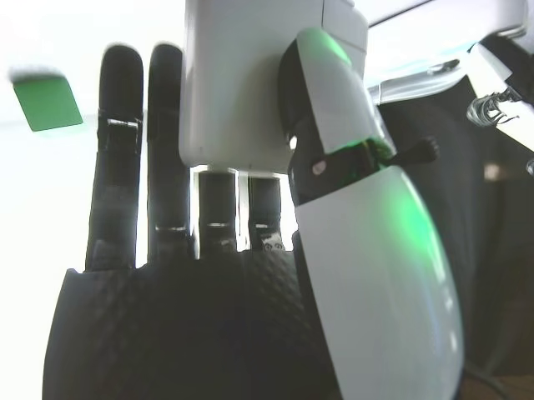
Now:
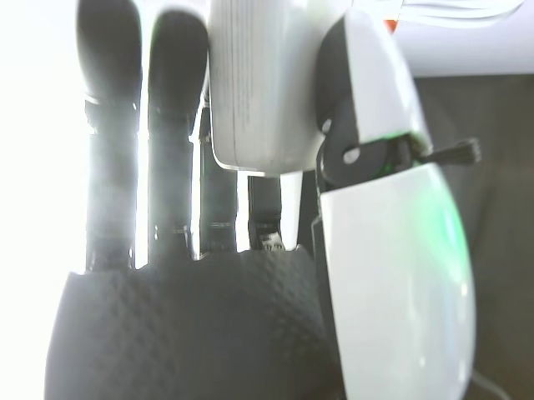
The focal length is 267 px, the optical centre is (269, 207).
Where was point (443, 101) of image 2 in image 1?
[437, 99]
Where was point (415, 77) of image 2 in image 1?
hidden
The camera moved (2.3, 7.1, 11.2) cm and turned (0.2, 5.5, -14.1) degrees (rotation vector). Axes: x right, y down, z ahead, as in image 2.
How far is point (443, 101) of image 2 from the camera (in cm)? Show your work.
Same point in image 1: (437, 99)
Lens distortion: too large to triangulate
Estimated depth ≈ 55.9 cm
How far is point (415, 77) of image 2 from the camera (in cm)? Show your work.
Same point in image 1: hidden, so can't triangulate
Estimated depth ≈ 57.5 cm
